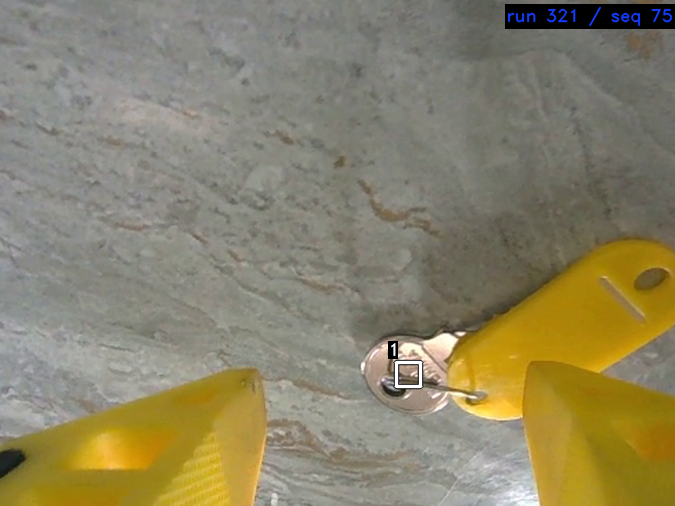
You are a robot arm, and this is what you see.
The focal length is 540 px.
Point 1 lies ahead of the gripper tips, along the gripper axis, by 12mm.
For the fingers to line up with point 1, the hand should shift 3mm right.
